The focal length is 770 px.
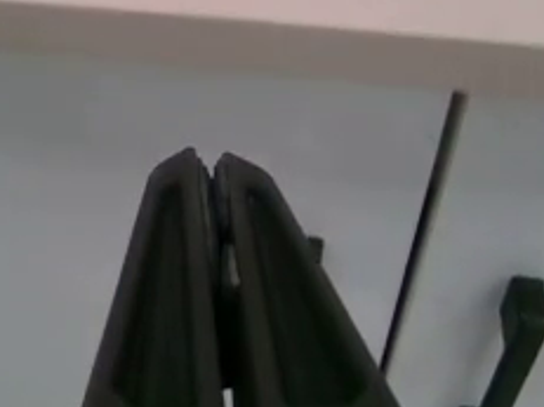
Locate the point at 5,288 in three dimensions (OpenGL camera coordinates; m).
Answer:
(-0.130, -0.041, -0.363)

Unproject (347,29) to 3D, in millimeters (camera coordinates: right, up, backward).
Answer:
(21, 52, -233)

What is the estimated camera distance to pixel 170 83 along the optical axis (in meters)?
0.27

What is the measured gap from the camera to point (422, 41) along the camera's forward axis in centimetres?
23.3

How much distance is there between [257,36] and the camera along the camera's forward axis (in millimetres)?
238

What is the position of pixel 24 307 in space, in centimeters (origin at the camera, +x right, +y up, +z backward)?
(-12.4, -5.2, -37.3)

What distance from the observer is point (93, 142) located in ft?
0.97

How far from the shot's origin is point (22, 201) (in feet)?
1.05

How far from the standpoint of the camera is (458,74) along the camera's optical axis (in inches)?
9.36

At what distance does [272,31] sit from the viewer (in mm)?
236

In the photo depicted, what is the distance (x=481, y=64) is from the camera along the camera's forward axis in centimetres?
23.5

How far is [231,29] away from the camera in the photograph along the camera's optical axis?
0.24 meters
